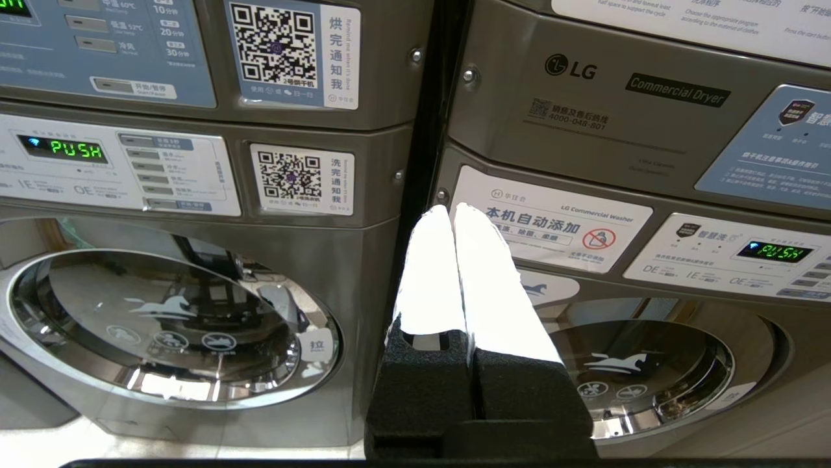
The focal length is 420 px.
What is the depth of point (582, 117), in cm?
35.0
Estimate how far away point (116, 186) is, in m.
0.43
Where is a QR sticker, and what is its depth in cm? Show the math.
Position in the image: (272, 30)
Endpoints: (236, 41), (316, 51)
Apparent size = sqrt((316 - 236)^2 + (51 - 41)^2) = 81 px
Real size: about 6.2 cm
Depth = focal length * real size / apparent size = 420 * 6.2 / 81 = 32.1 cm
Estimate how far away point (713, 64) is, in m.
0.31
